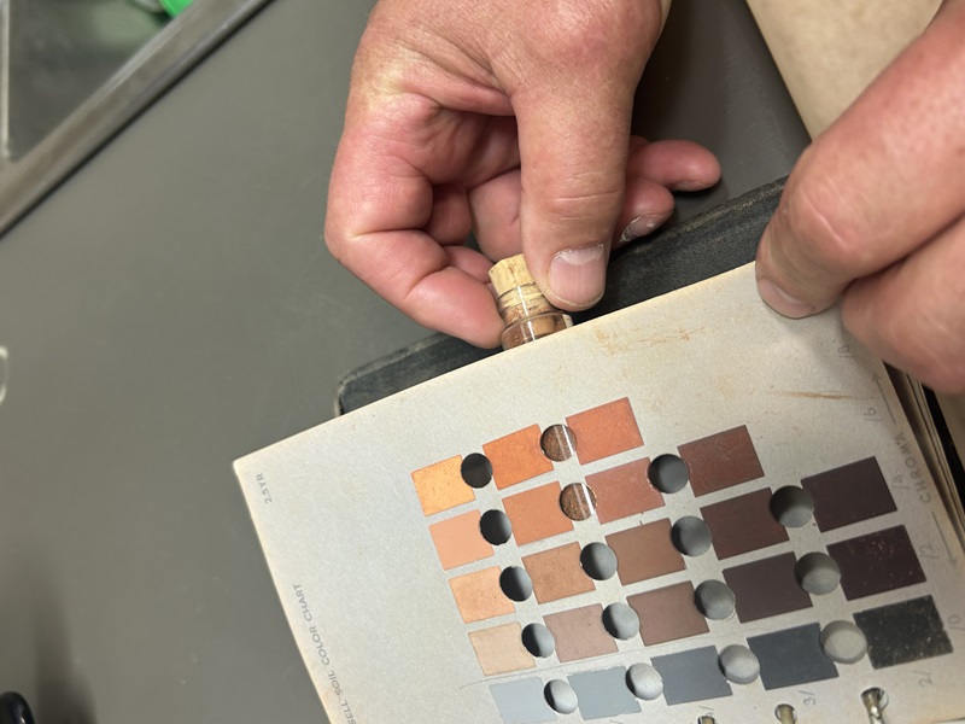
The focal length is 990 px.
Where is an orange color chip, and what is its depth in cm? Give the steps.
Position in the image: (604, 431)
Endpoints: (577, 439), (636, 420)
Span in pixels = √((636 - 577)² + (439 - 420)²) = 62 px
Actual span ≈ 1.6 cm
Distance from the camera = focal length × actual span / span in pixels = 990 × 1.6 / 62 = 25.5 cm
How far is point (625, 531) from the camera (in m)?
0.253
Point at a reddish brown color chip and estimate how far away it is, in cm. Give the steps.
Position in the image: (721, 461)
Endpoints: (689, 467), (756, 453)
Span in pixels = √((756 - 689)² + (467 - 453)²) = 68 px
Actual span ≈ 1.7 cm
Distance from the camera = focal length × actual span / span in pixels = 990 × 1.7 / 68 = 24.8 cm
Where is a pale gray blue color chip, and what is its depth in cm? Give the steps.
Position in the image: (691, 676)
Endpoints: (654, 667), (726, 681)
Span in pixels = √((726 - 654)² + (681 - 667)²) = 73 px
Actual span ≈ 1.9 cm
Distance from the camera = focal length × actual span / span in pixels = 990 × 1.9 / 73 = 25.8 cm
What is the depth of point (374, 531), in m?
0.278
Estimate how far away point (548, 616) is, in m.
0.262
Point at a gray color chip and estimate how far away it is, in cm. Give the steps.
Position in the image: (791, 657)
Endpoints: (750, 649), (836, 667)
Span in pixels = √((836 - 750)² + (667 - 649)²) = 88 px
Actual span ≈ 2.1 cm
Distance from the camera = focal length × actual span / span in pixels = 990 × 2.1 / 88 = 23.6 cm
